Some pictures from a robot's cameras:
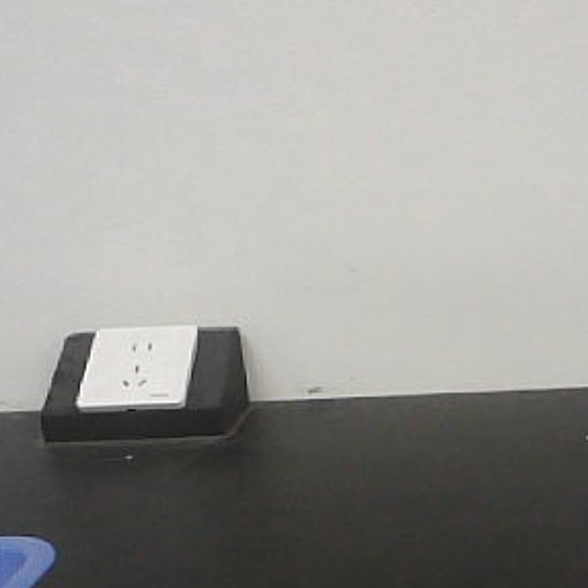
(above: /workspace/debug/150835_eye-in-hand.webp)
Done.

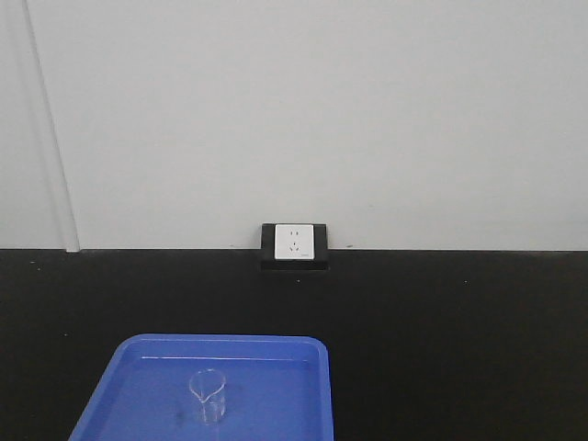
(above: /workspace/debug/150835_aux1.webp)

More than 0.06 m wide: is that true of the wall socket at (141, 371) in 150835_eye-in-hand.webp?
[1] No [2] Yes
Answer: 2
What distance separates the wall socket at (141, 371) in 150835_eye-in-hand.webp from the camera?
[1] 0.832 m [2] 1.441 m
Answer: 1
